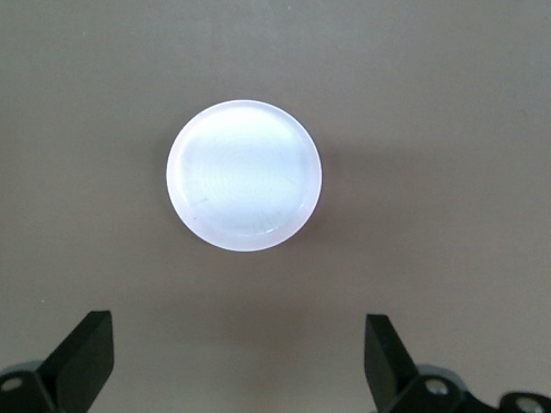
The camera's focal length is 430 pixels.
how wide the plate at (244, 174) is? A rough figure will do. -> 19 centimetres
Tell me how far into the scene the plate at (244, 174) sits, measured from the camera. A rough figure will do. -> 53 centimetres
